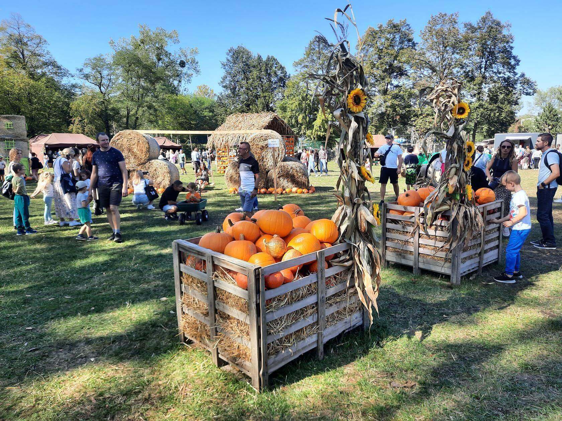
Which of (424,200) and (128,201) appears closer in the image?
(424,200)

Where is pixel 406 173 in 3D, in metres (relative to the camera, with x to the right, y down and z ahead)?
(4.51, -1.32, 12.53)

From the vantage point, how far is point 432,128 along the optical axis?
5035mm

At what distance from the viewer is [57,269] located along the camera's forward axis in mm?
5605

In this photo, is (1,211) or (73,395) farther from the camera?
(1,211)

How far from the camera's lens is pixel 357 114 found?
10.3 ft

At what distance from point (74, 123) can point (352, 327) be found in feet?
181

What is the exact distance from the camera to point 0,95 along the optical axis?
3309cm

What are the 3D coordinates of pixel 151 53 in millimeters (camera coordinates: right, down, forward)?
(-18765, -22677, 50281)

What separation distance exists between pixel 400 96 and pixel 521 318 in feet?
149

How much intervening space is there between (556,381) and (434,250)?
234 cm

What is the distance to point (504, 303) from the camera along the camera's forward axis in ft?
13.8

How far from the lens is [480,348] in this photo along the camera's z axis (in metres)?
3.29

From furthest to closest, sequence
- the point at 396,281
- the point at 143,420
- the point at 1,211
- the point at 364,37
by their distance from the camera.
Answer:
1. the point at 364,37
2. the point at 1,211
3. the point at 396,281
4. the point at 143,420

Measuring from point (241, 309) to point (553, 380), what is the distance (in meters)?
2.57

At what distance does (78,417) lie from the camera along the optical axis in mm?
2471

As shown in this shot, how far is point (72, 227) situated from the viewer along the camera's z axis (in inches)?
347

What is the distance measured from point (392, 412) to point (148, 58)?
55.0 m

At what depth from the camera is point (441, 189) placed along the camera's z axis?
4.75 metres

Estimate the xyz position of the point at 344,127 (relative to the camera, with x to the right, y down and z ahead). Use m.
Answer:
(0.58, -0.76, 3.20)

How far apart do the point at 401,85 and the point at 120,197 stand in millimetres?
46656

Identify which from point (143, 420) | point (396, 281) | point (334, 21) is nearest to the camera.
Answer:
point (143, 420)

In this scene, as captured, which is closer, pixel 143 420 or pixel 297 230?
pixel 143 420
